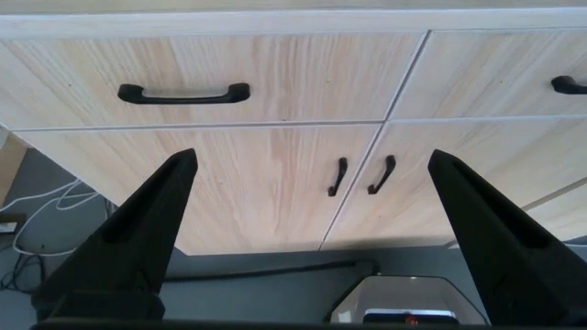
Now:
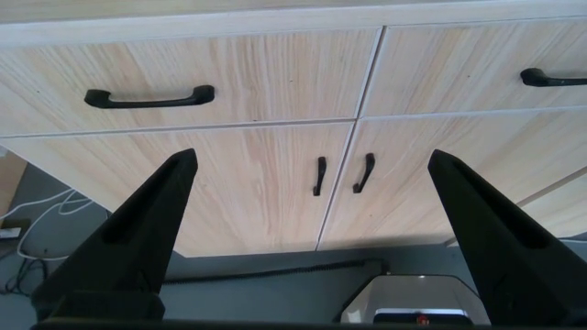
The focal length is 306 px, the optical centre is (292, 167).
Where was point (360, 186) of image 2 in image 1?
[377, 187]
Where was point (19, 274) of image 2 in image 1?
[15, 270]
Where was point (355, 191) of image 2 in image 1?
[370, 192]
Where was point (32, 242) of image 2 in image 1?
[28, 237]
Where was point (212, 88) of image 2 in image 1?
[248, 86]
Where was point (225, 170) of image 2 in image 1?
[244, 168]
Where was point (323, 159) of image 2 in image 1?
[344, 159]
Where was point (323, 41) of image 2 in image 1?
[367, 43]
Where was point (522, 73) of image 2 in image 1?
[553, 80]
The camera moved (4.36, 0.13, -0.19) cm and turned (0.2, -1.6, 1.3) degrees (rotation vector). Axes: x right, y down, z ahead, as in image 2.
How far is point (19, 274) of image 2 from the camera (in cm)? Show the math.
In image 1: (15, 270)
Lens distortion: small
Corrected for the turn = (15, 270) rotated by (-0.2, 1.6, -1.3) degrees = (32, 275)
Shift in x = 32 - 19 = 13 px
Pixels from centre = 32 - 292 = -260 px
Depth = (focal length * move right - pixels from centre * move ahead) / shift = (306 * 4.36 - (-260) * (-0.19)) / 13 = (1334.16 - 49.4) / 13 = 1284.76 / 13 = 98.8 cm
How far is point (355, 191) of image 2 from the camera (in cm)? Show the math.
In image 1: (370, 192)
Lens distortion: small
Corrected for the turn = (370, 192) rotated by (-0.2, 1.6, -1.3) degrees = (380, 191)
Shift in x = 380 - 355 = 25 px
Pixels from centre = 380 - 292 = 88 px
Depth = (focal length * move right - pixels from centre * move ahead) / shift = (306 * 4.36 - 88 * (-0.19)) / 25 = (1334.16 - (-16.72)) / 25 = 1350.88 / 25 = 54.0 cm
